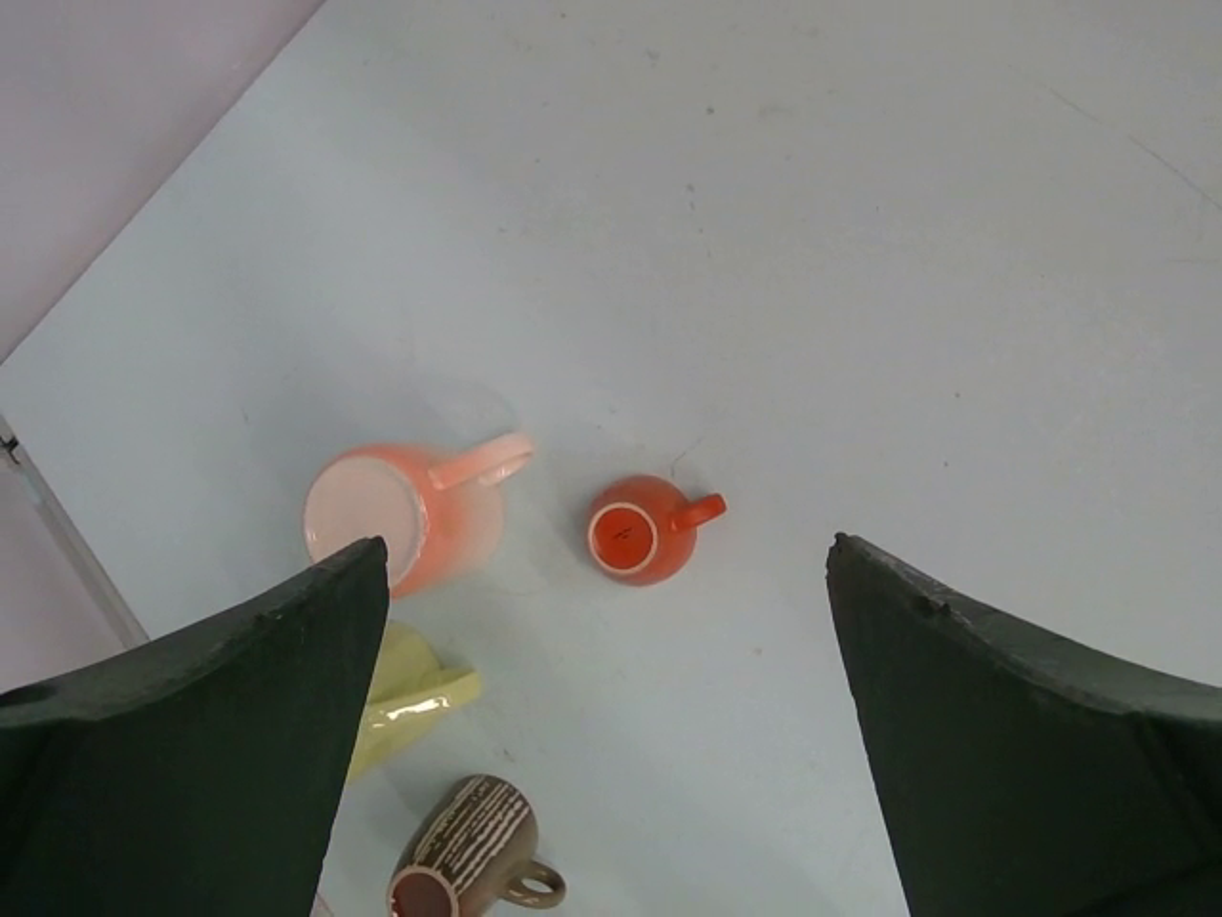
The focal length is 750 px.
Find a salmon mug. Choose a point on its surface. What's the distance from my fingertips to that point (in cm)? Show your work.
Where the fingertips would meet: at (608, 553), depth ≈ 14.9 cm
Salmon mug: at (426, 497), depth ≈ 38.6 cm
Forward = object depth − fingertip depth = 38.6 − 14.9 = 23.7 cm
Right of the fingertips ≈ -9.7 cm
Down from the fingertips ≈ 0.0 cm
Straight-line distance = √(forward² + right² + down²) = √(23.7² + (-9.7)² + 0.0²) = 25.6 cm
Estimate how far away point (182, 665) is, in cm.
8.4
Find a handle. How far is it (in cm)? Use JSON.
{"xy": [489, 463], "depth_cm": 41.2}
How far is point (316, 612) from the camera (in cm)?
11.2
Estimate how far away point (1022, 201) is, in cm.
39.7
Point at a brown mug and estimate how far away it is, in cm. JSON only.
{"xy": [468, 858], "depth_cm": 39.9}
